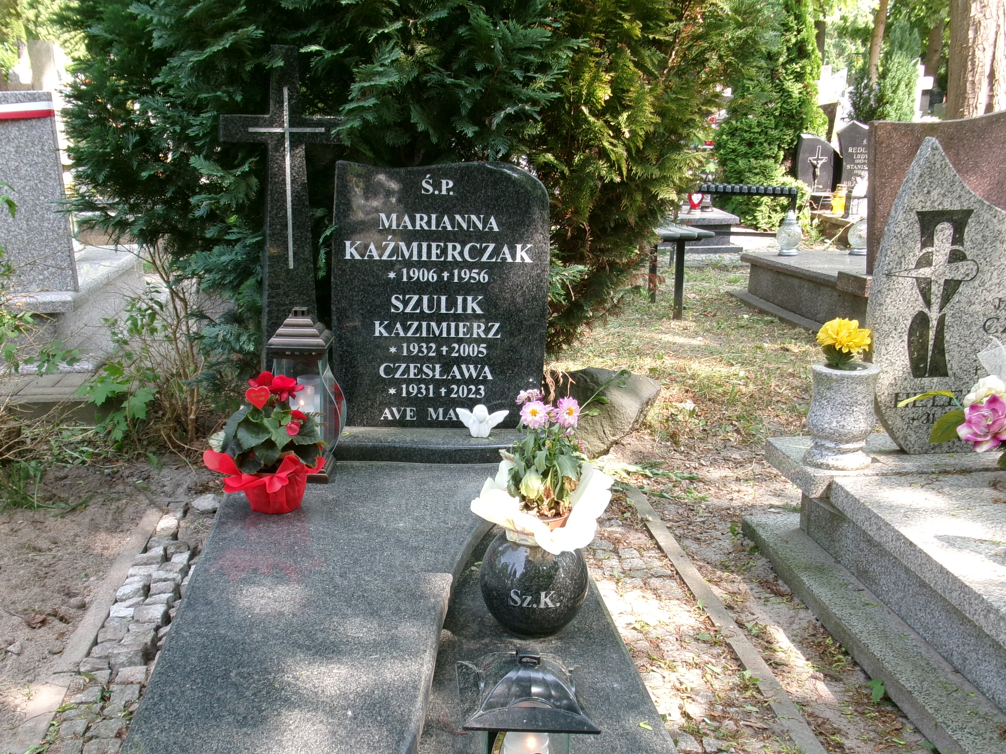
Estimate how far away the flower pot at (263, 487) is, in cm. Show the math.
Opposite edges: (202, 457), (324, 461)
Actual span: about 29.3 cm
Apparent span = sqrt((324 - 202)^2 + (461 - 457)^2) = 122 px
Focal length: about 1060 px
Depth = focal length * actual span / apparent span = 1060 * 29.3 / 122 = 254.6 cm
